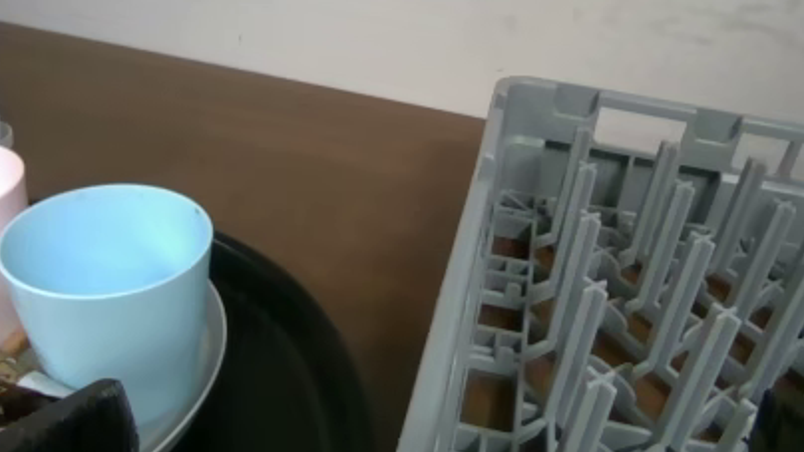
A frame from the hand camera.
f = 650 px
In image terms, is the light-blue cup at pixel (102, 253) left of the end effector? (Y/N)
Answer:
Y
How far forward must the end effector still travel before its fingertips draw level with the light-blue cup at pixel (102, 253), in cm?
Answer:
Still 18.3 centimetres.
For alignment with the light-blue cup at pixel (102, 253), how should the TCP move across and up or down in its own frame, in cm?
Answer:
Move 15.7 centimetres left and 8.3 centimetres down.
